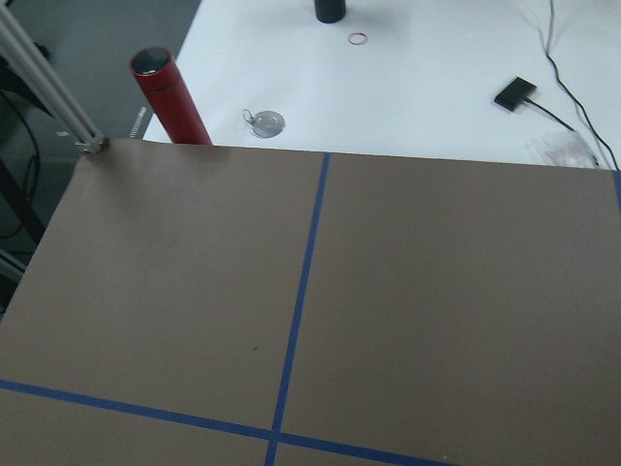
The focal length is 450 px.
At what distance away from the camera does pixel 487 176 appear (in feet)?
2.06

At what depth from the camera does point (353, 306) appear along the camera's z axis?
559mm

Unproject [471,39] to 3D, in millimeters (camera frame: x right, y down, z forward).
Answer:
(328, -400, 919)

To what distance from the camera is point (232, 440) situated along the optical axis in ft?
1.64

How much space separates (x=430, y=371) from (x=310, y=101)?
572mm

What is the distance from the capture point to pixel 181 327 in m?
0.57

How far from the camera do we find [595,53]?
863 mm

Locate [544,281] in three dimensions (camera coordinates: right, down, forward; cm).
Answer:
(28.5, 5.6, 54.7)

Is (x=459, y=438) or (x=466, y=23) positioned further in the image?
(x=466, y=23)

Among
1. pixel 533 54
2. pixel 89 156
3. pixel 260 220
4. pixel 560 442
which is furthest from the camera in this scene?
pixel 533 54

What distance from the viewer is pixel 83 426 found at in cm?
52.4

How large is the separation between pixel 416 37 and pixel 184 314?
73.4cm

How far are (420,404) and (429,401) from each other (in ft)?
0.03

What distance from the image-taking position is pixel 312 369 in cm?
52.6

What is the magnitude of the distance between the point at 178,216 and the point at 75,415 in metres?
0.28

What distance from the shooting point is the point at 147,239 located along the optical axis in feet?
2.11

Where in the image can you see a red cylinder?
(170, 97)
